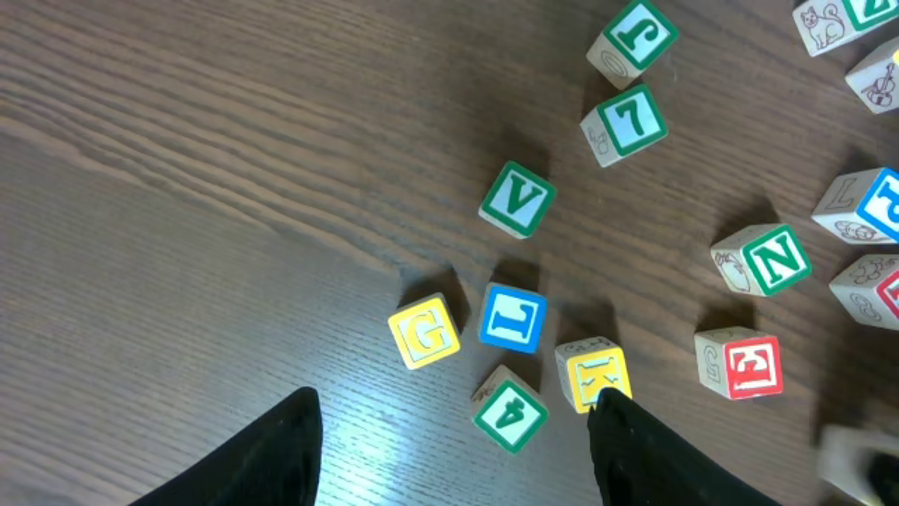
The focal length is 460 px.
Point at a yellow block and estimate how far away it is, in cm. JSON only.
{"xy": [423, 328], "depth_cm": 23.7}
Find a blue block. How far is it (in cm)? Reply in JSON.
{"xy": [513, 316], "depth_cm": 23.6}
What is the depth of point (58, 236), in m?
0.268
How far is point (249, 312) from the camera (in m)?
0.267
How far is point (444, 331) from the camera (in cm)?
23.7
